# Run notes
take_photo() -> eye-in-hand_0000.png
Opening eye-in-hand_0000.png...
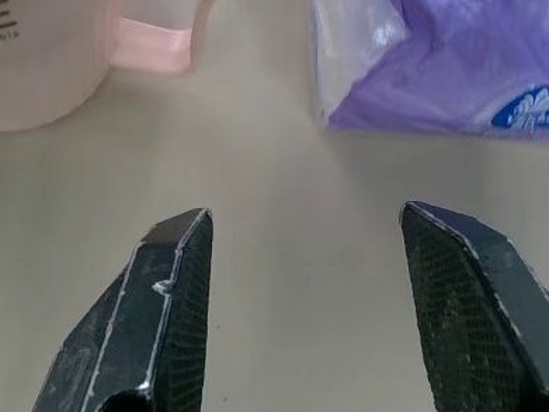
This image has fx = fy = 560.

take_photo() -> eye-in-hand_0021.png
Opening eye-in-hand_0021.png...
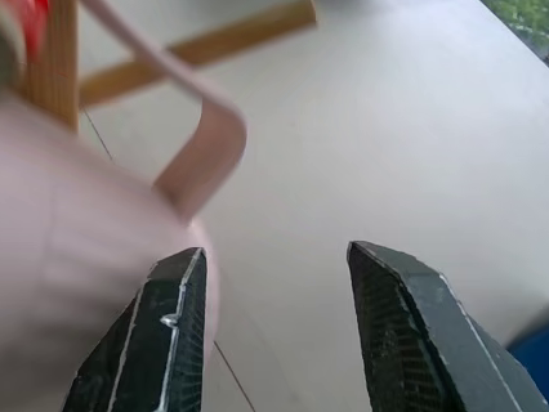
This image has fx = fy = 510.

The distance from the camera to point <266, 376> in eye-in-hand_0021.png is 0.185 m.
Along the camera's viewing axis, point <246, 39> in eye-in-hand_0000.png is 0.200 m out.
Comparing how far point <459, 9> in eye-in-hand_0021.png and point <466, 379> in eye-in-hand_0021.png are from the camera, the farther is point <459, 9> in eye-in-hand_0021.png.
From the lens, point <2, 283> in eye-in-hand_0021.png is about 0.083 m away.
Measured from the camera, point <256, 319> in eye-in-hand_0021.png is 0.194 m away.
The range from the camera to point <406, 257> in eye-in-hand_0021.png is 0.086 m.
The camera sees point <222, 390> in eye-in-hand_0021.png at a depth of 0.180 m.
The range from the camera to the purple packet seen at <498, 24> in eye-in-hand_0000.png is 0.169 m.
